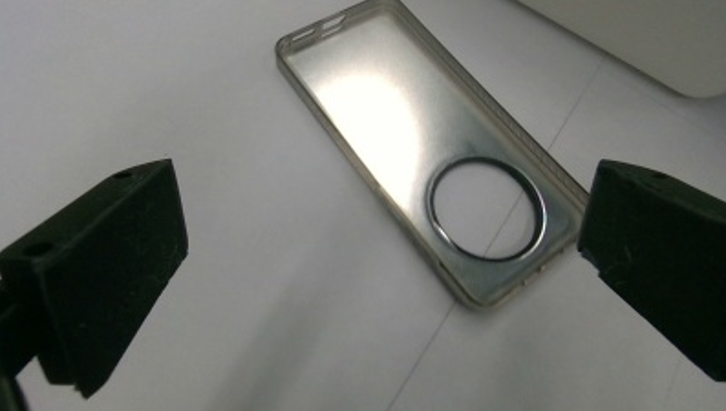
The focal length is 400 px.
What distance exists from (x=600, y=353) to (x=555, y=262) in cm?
4.2

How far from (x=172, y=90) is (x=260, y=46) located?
51 millimetres

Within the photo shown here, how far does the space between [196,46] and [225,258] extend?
0.387 feet

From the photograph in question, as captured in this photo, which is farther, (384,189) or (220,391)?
(384,189)

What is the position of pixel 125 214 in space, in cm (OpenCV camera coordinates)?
(-4.2, 0.2, 6.9)

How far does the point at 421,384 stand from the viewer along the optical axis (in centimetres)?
15.7

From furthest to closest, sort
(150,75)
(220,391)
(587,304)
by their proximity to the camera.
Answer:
(150,75) → (587,304) → (220,391)

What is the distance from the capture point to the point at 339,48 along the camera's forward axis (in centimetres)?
21.8

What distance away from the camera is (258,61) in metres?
0.209

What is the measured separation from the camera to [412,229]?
0.591 ft

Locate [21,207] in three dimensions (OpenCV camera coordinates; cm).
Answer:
(-14.6, 0.1, 16.6)

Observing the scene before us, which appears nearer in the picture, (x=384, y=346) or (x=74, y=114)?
(x=384, y=346)

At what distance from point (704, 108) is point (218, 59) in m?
0.273

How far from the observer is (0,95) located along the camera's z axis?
7.27 inches

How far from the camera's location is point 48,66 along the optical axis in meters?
0.193

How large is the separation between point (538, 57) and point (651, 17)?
5.4cm

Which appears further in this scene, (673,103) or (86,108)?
(673,103)

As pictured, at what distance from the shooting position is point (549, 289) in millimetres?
177

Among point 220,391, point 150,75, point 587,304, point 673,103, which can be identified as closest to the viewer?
point 220,391

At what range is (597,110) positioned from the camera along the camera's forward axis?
21.9cm

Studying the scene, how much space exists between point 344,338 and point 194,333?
5.9 centimetres

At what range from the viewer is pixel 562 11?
0.751 ft

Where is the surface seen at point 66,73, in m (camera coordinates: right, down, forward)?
(-0.147, -0.065, 0.193)
